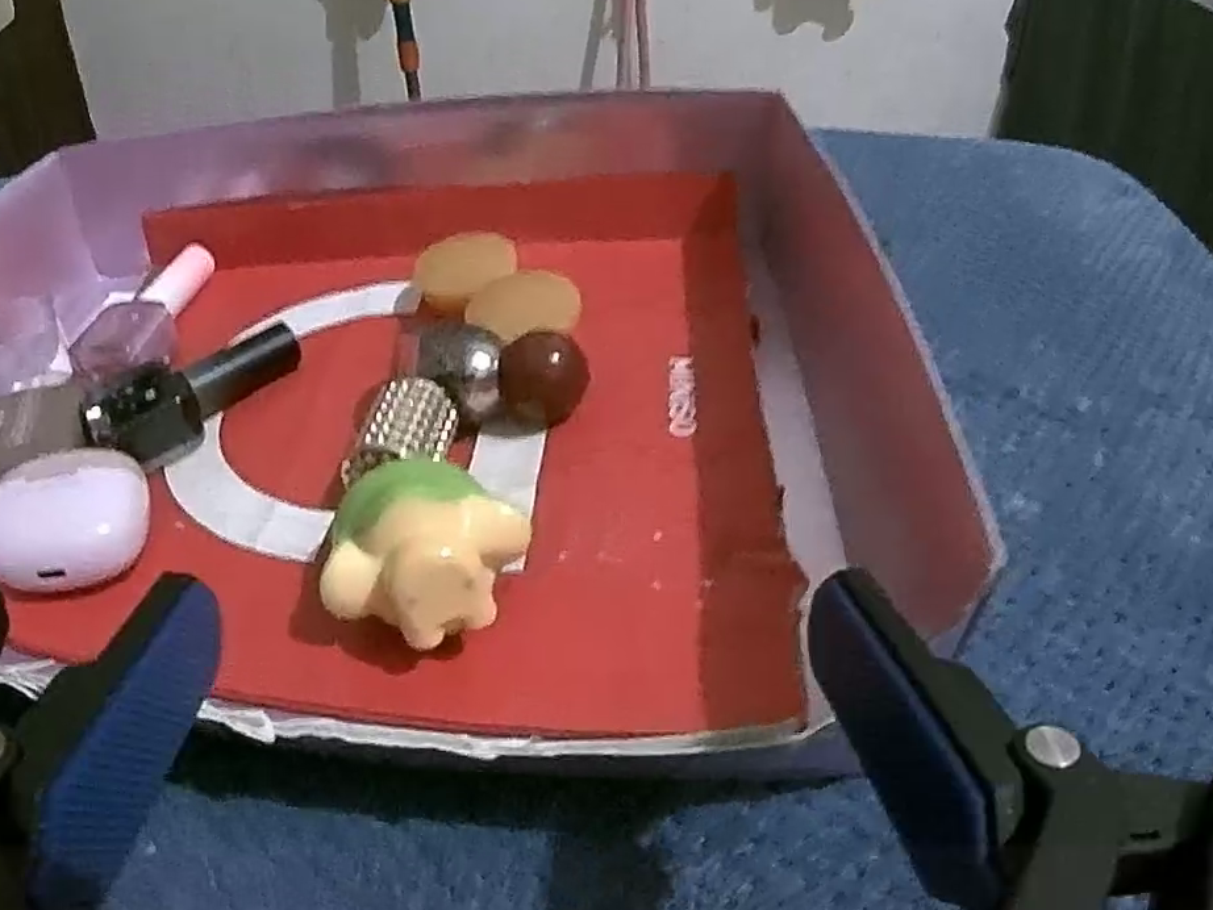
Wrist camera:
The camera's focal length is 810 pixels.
<question>will need to grip the brown ball seen at (542, 368), how wide is it
(Unit: mm)</question>
<answer>26</answer>
<question>In this picture, how far from the camera is the brown ball seen at (542, 368)? (Unit: mm)</question>
<answer>229</answer>
